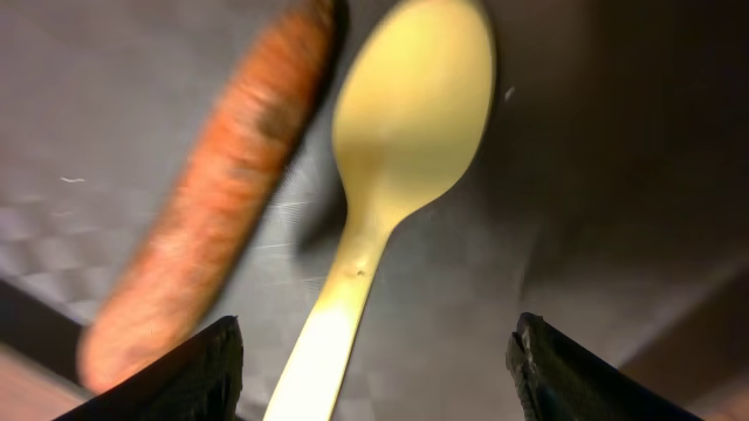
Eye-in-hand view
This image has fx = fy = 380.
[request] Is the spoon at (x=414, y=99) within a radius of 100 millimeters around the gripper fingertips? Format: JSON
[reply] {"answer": true}
